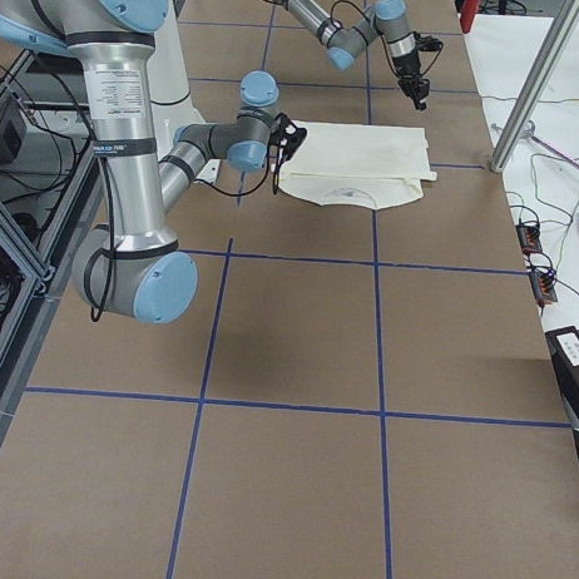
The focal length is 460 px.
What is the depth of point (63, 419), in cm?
100.3
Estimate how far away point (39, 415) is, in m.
1.003
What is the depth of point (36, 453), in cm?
95.9
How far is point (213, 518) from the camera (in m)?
0.890
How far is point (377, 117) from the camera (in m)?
1.596
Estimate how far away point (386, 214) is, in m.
1.336
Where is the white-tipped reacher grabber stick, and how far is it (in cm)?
(567, 158), 158.5 cm
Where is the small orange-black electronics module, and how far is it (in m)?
(528, 236), 1.384 m
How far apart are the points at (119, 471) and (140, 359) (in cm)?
24.6
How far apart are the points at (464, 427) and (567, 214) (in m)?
0.876
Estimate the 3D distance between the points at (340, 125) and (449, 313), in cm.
75.0
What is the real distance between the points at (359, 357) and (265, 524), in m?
0.403
